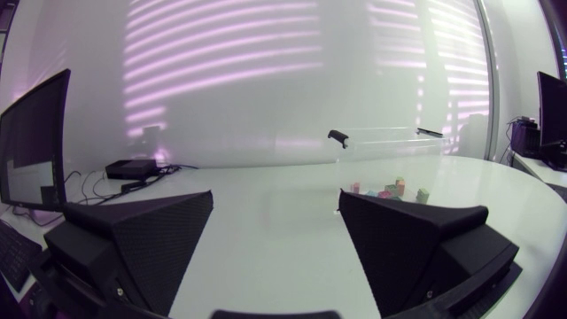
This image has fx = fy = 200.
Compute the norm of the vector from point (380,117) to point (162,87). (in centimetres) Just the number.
95.2
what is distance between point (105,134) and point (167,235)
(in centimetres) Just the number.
112.0
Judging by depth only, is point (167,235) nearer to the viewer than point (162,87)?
yep
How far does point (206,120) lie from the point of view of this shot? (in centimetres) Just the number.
77.8
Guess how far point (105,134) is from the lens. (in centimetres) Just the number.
78.1
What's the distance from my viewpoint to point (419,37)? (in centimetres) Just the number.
69.9
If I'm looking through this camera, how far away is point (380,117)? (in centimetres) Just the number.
78.2
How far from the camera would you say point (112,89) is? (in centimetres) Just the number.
73.6
